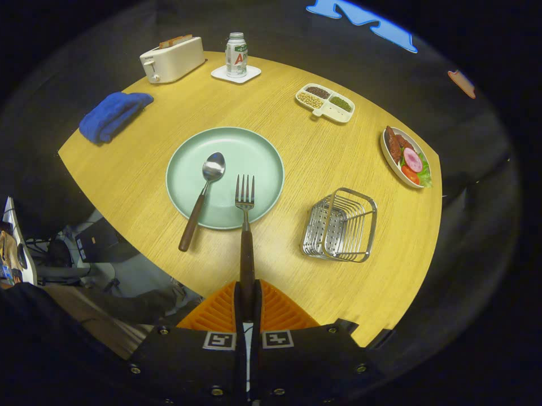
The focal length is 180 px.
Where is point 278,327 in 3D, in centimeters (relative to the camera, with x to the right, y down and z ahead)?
(0.7, 7.6, 7.7)

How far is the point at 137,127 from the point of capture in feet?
1.117

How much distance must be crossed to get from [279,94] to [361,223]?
429mm

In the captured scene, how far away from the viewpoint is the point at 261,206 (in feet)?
0.991

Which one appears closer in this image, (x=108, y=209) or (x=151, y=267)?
(x=108, y=209)

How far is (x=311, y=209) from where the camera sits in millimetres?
310

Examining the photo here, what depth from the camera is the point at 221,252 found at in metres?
0.281

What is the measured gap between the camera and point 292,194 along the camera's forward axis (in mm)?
334

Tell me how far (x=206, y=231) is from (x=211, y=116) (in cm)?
30.4

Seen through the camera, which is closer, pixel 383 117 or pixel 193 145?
pixel 193 145

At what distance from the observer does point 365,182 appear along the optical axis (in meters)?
0.373

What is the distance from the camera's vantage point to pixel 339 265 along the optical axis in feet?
0.991

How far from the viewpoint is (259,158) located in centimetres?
34.1

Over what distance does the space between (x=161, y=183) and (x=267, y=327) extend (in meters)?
0.329

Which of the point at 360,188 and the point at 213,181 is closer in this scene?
the point at 213,181

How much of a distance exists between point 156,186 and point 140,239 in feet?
0.387

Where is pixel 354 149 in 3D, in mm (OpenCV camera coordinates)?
(205, -147, 401)

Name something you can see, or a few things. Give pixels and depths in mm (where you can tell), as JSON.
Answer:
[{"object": "spoon", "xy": [202, 197], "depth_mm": 273}, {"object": "blue cloth", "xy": [113, 115], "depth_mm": 272}, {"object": "can", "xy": [236, 54]}, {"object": "table", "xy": [144, 163], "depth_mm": 312}, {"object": "fork", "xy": [245, 225]}, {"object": "plate", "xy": [262, 146], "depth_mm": 340}]
